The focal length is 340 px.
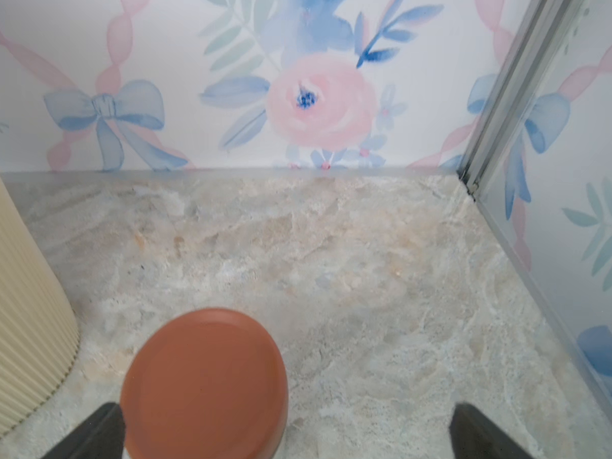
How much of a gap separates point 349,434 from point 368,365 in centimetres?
5.5

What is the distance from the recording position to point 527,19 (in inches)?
15.08

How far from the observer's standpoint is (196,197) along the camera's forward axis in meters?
0.429

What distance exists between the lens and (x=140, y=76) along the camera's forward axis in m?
0.400

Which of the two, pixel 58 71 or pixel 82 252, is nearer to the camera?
pixel 82 252

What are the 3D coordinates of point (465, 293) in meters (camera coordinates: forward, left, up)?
(0.357, -0.163, -0.061)

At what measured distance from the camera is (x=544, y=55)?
38.4cm

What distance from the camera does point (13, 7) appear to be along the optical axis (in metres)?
0.341

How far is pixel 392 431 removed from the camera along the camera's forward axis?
0.865ft

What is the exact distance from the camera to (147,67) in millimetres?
394

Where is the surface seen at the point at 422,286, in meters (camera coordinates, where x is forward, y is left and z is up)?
(0.357, -0.119, -0.055)

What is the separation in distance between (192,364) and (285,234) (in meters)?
0.229

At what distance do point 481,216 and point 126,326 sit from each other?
0.421 m

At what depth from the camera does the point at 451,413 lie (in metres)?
0.276

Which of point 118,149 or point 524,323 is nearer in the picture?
point 524,323

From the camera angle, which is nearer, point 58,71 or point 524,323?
point 524,323

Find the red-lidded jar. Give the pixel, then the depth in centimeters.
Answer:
(203, 402), 16.3 centimeters

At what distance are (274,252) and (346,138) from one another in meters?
0.203
